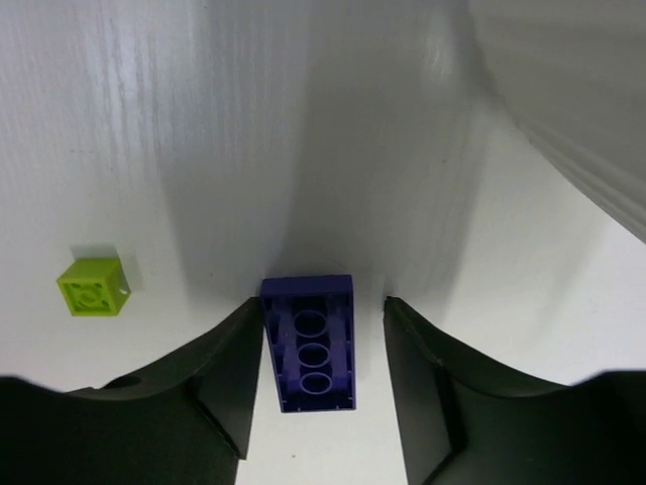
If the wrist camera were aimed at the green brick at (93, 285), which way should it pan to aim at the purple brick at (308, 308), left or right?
right
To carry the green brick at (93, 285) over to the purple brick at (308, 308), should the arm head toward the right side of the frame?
yes
